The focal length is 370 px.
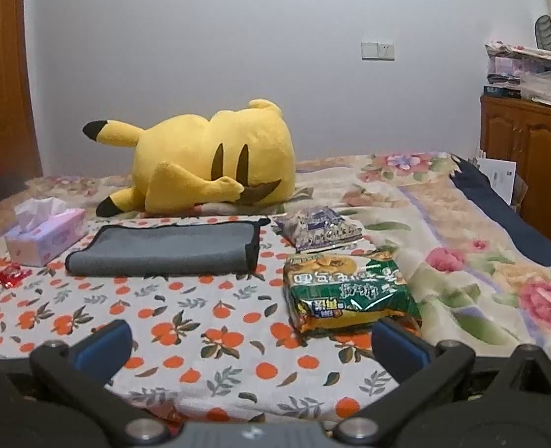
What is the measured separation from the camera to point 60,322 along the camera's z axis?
1.286ft

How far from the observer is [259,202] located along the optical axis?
2.711 ft

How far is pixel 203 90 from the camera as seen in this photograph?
5.821 feet

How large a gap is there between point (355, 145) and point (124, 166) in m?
1.28

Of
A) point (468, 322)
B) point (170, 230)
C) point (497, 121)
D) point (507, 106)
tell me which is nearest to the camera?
point (468, 322)

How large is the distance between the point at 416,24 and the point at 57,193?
70.88 inches

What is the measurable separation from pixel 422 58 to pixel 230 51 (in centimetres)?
99.5

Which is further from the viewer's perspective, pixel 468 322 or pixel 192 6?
pixel 192 6

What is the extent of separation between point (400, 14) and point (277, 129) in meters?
1.34

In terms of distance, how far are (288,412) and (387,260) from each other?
23.5cm

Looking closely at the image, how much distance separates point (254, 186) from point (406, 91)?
1.33m

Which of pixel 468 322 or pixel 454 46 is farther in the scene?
pixel 454 46

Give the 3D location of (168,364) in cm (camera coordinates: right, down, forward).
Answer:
(-10.5, 13.9, 33.2)

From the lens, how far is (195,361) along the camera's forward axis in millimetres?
333

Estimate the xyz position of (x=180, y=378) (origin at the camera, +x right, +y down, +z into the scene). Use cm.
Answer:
(-8.7, 14.3, 30.8)

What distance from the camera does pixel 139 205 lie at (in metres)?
0.89

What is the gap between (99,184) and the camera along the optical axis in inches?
43.19

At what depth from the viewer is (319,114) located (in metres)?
1.79

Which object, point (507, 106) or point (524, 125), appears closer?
point (524, 125)

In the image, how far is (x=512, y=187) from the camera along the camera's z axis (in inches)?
56.47

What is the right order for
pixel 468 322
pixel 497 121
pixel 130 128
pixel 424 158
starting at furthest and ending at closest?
pixel 497 121 > pixel 424 158 > pixel 130 128 > pixel 468 322

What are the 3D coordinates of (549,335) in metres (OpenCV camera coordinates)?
(0.347, 0.134, 0.346)

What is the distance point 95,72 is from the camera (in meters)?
1.74
